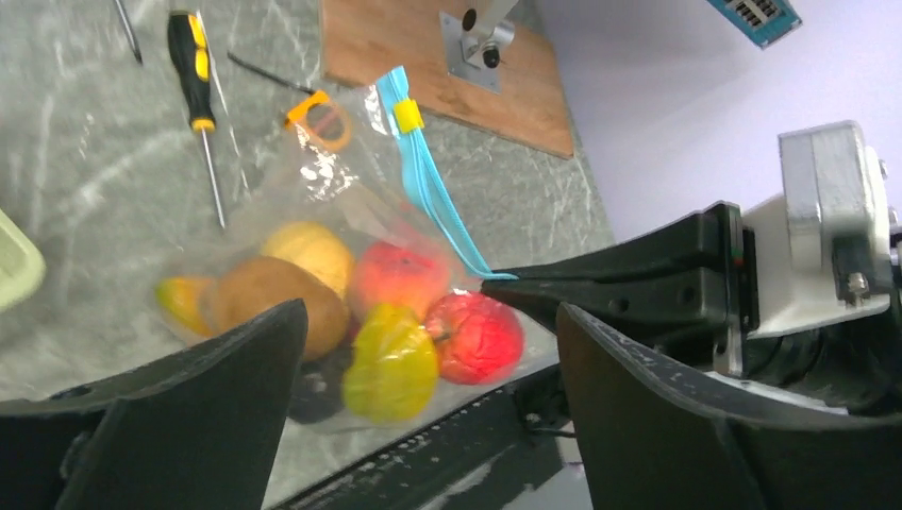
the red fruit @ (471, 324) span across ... 0.056 meters.
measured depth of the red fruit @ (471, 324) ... 0.292 meters.
